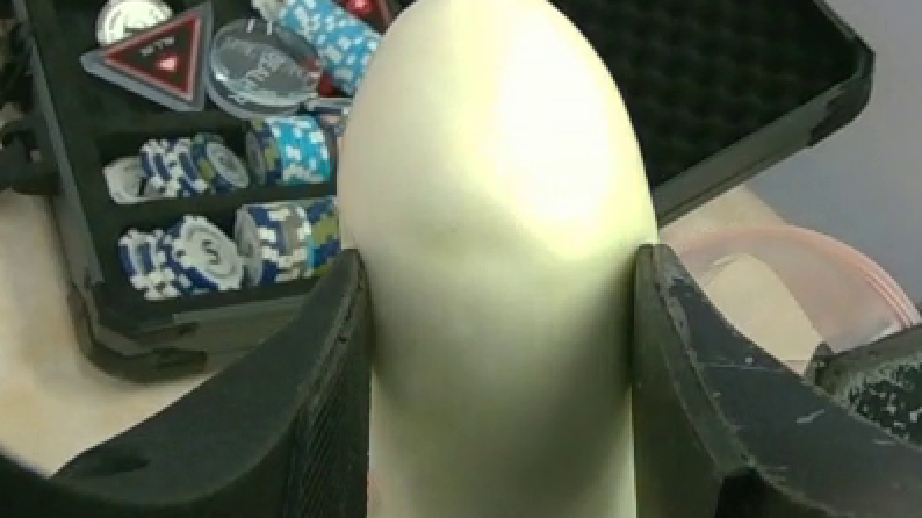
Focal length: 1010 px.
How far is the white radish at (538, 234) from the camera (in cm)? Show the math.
True span ≈ 4.4 cm
Endpoints: (342, 234), (656, 234)
Span in pixels = 656 - 342 = 314 px
Distance from the camera = focal length × true span / span in pixels = 1010 × 4.4 / 314 = 14.2 cm
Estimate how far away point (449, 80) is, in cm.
13.8
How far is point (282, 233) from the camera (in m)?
0.442
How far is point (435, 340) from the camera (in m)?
0.133
